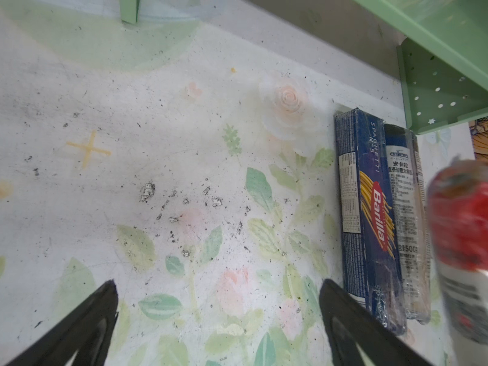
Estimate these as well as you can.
The fingertips would draw even with the Barilla packet at (x=368, y=215) after a forward move of 0.14 metres.
Relative to the end effector, the Barilla packet at (x=368, y=215) falls on the right.
